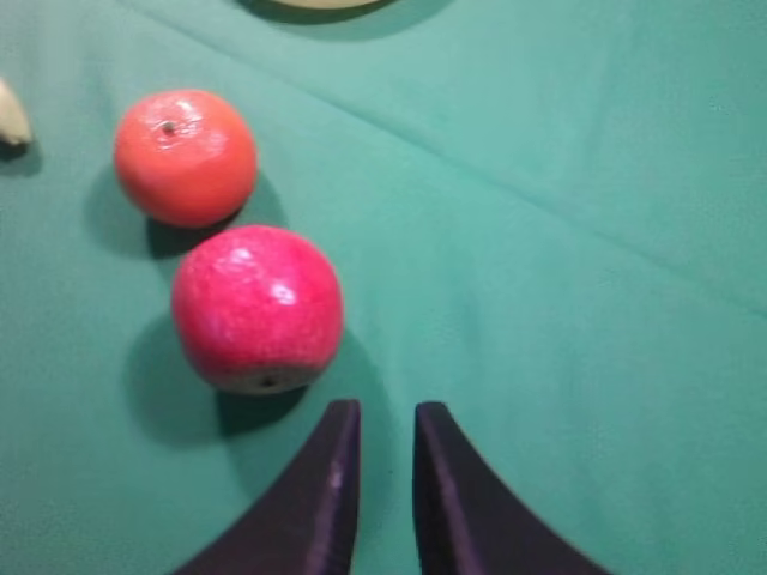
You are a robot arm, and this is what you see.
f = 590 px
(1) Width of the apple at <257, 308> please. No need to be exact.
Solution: 8 centimeters
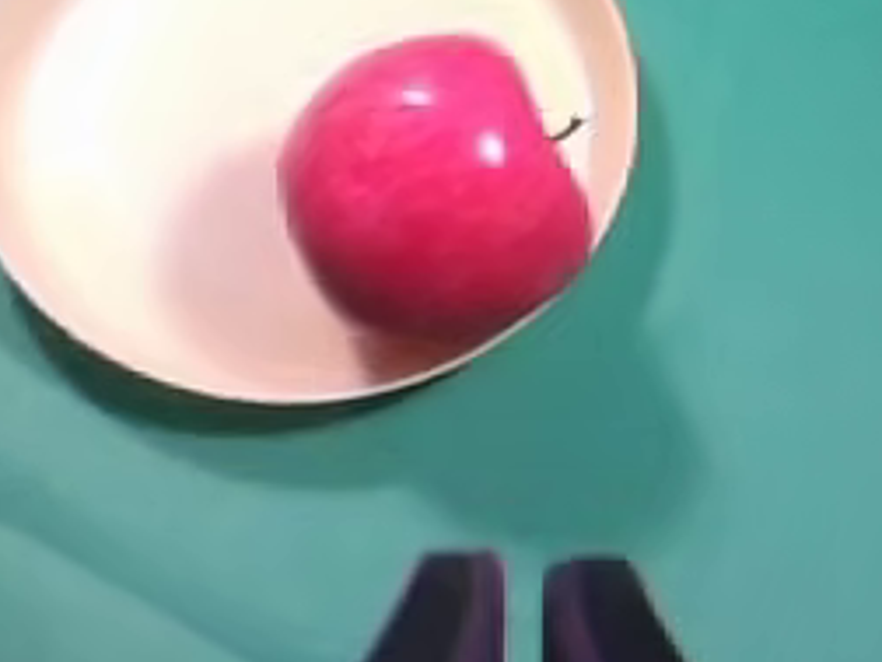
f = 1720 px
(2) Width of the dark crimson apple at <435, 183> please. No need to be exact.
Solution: 7 centimeters
